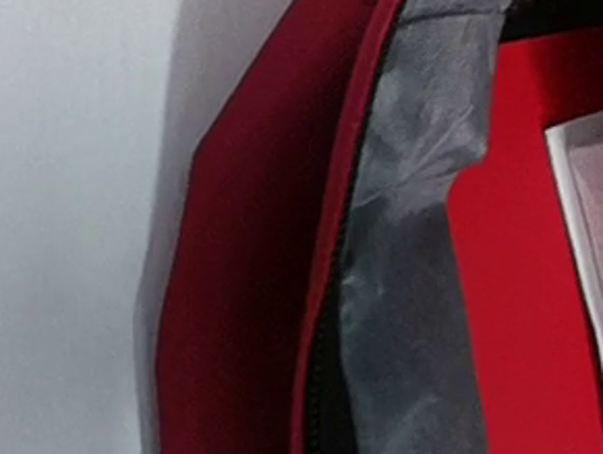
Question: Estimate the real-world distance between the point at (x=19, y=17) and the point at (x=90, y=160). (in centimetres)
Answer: 2.9 cm

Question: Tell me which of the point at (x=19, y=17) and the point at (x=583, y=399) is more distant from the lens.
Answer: The point at (x=583, y=399)

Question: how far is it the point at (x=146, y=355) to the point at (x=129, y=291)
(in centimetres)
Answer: 1.2 cm

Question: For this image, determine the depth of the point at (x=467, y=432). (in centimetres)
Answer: 12.3 cm

